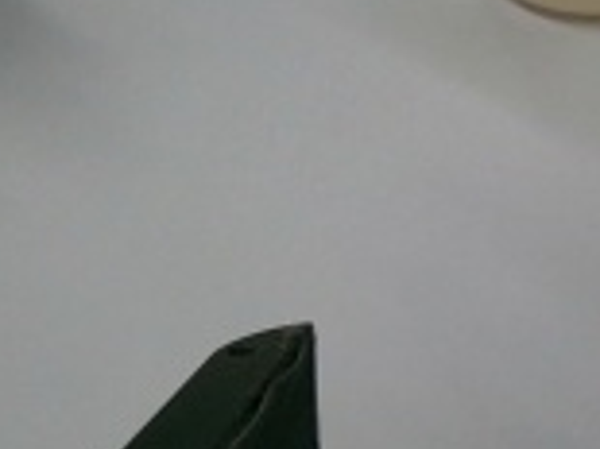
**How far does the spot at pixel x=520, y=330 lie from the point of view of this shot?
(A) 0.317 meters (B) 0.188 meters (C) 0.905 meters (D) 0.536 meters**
B

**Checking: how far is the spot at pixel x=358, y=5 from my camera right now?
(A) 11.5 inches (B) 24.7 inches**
A

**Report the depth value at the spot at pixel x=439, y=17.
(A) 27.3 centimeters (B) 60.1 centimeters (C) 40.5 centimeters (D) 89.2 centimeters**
A

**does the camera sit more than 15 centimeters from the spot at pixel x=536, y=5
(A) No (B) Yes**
B

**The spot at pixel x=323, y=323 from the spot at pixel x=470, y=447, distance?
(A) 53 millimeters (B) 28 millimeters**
A

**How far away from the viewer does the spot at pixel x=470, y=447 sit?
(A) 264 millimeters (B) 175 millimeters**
B

